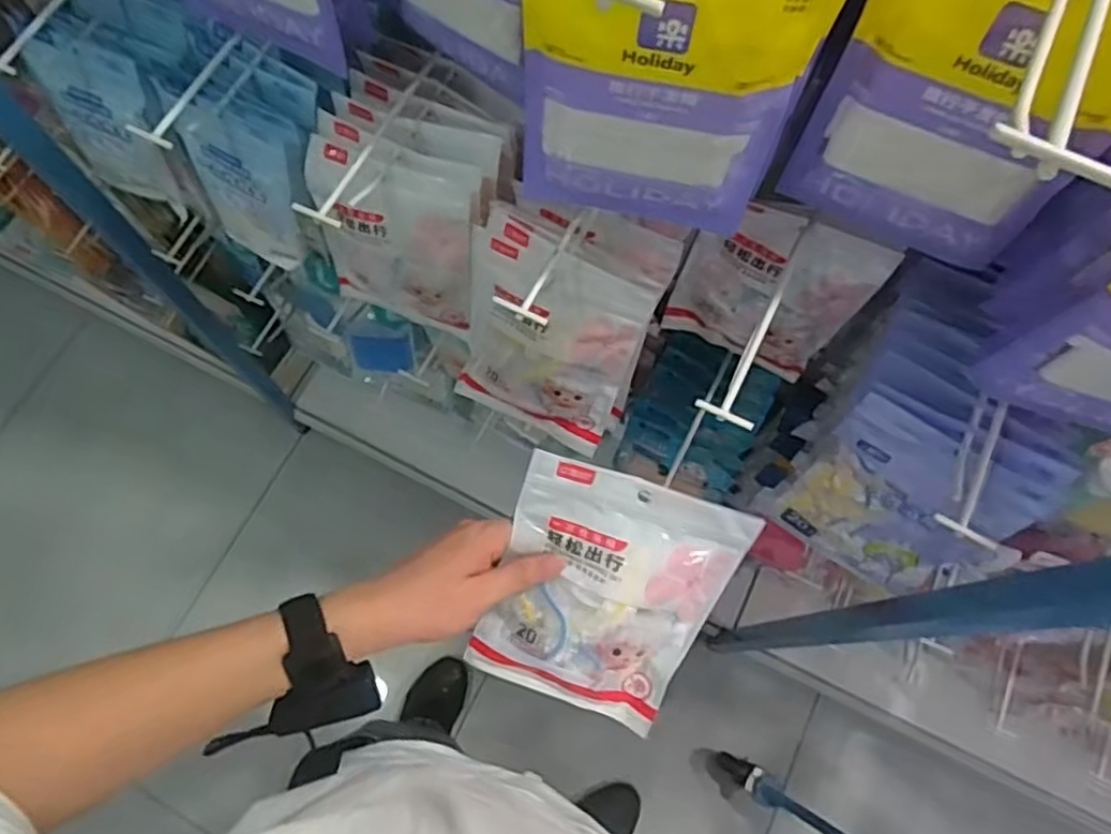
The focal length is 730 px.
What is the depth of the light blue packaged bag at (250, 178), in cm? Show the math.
Opposite edges: (212, 109), (288, 269)
Actual span ~ 17.6 cm
Span in the image = sqrt((288 - 212)**2 + (269 - 109)**2) = 177 px
Distance from the camera = focal length * actual span / span in the image = 730 * 17.6 / 177 = 72.6 cm
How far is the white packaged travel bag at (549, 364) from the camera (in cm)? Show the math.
Opposite edges: (568, 250), (516, 417)
Actual span ~ 15.8 cm
Span in the image = sqrt((568 - 516)**2 + (417 - 250)**2) = 175 px
Distance from the camera = focal length * actual span / span in the image = 730 * 15.8 / 175 = 65.9 cm
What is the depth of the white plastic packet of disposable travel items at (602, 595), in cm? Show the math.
Opposite edges: (651, 481), (575, 707)
Actual span ~ 17.4 cm
Span in the image = sqrt((651 - 575)**2 + (707 - 481)**2) = 238 px
Distance from the camera = focal length * actual span / span in the image = 730 * 17.4 / 238 = 53.4 cm
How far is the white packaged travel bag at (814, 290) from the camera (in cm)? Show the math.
Opposite edges: (698, 236), (863, 306)
Actual span ~ 17.2 cm
Span in the image = sqrt((863 - 698)**2 + (306 - 236)**2) = 179 px
Distance from the camera = focal length * actual span / span in the image = 730 * 17.2 / 179 = 70.1 cm
